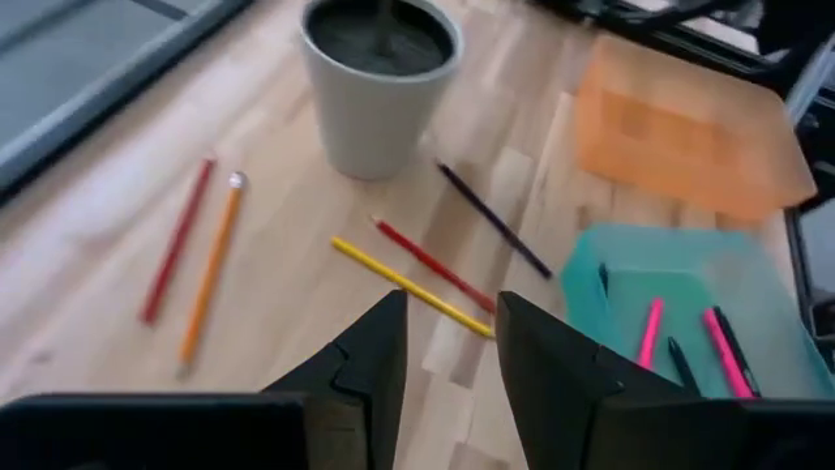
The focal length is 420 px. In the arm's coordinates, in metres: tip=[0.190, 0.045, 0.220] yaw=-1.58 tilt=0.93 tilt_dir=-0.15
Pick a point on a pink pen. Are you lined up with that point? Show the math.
Pink pen: pixel (735, 376)
Spot straight below the gripper: (376, 438)
Offset right in the picture ≈ 0.332 m
Offset up in the picture ≈ 0.058 m
Picture right, in the arm's axes = (cos(yaw), sin(yaw)) = (cos(-1.58), sin(-1.58)) = (-0.009, -1.000)
Picture up, in the arm's axes = (-sin(yaw), cos(yaw)) = (1.000, -0.009)
Move = offset right × picture right + offset up × picture up = 0.332 × (-0.009, -1.000) + 0.058 × (1.000, -0.009) = (0.055, -0.333) m
New position = tip + move = (0.190, 0.045) + (0.055, -0.333) = (0.245, -0.288) m
Length of the move = √(0.055² + (-0.333)²) = 0.338 m
Lined up (within 0.02 m)? 0.338 ≥ 0.02, so no
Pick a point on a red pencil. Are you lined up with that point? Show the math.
Red pencil: pixel (189, 213)
Spot straight below the gripper: (376, 438)
Offset right in the picture ≈ -0.176 m
Offset up in the picture ≈ 0.176 m
Picture right, in the arm's axes = (cos(yaw), sin(yaw)) = (cos(-1.58), sin(-1.58)) = (-0.009, -1.000)
Picture up, in the arm's axes = (-sin(yaw), cos(yaw)) = (1.000, -0.009)
Move = offset right × picture right + offset up × picture up = -0.176 × (-0.009, -1.000) + 0.176 × (1.000, -0.009) = (0.178, 0.174) m
New position = tip + move = (0.190, 0.045) + (0.178, 0.174) = (0.368, 0.219) m
Length of the move = √(0.178² + 0.174²) = 0.249 m
Lined up (within 0.02 m)? 0.249 ≥ 0.02, so no
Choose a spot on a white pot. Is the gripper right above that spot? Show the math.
White pot: pixel (375, 106)
Spot straight below the gripper: (376, 438)
Offset right in the picture ≈ -0.024 m
Offset up in the picture ≈ 0.221 m
Picture right, in the arm's axes = (cos(yaw), sin(yaw)) = (cos(-1.58), sin(-1.58)) = (-0.009, -1.000)
Picture up, in the arm's axes = (-sin(yaw), cos(yaw)) = (1.000, -0.009)
Move = offset right × picture right + offset up × picture up = -0.024 × (-0.009, -1.000) + 0.221 × (1.000, -0.009) = (0.221, 0.022) m
New position = tip + move = (0.190, 0.045) + (0.221, 0.022) = (0.411, 0.067) m
Length of the move = √(0.221² + 0.022²) = 0.222 m
Lined up (within 0.02 m)? 0.222 ≥ 0.02, so no
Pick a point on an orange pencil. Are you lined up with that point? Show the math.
Orange pencil: pixel (236, 180)
Spot straight below the gripper: (376, 438)
Offset right in the picture ≈ -0.145 m
Offset up in the picture ≈ 0.218 m
Picture right, in the arm's axes = (cos(yaw), sin(yaw)) = (cos(-1.58), sin(-1.58)) = (-0.009, -1.000)
Picture up, in the arm's axes = (-sin(yaw), cos(yaw)) = (1.000, -0.009)
Move = offset right × picture right + offset up × picture up = -0.145 × (-0.009, -1.000) + 0.218 × (1.000, -0.009) = (0.219, 0.143) m
New position = tip + move = (0.190, 0.045) + (0.219, 0.143) = (0.409, 0.188) m
Length of the move = √(0.219² + 0.143²) = 0.262 m
Lined up (within 0.02 m)? 0.262 ≥ 0.02, so no
